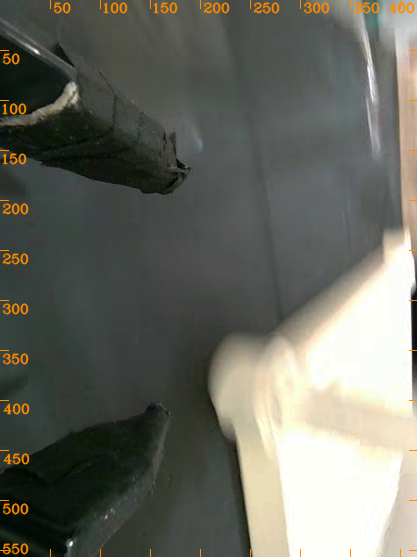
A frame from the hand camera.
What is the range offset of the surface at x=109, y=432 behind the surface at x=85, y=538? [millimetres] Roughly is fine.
The surface at x=109, y=432 is farther by 29 millimetres.
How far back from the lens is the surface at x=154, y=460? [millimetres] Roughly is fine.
Roughly 83 millimetres.
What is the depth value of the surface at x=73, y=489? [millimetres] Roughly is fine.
It's 69 millimetres away.
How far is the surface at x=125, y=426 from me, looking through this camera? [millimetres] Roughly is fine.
94 millimetres or so.
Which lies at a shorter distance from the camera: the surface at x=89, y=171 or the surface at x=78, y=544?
The nearer one is the surface at x=78, y=544.
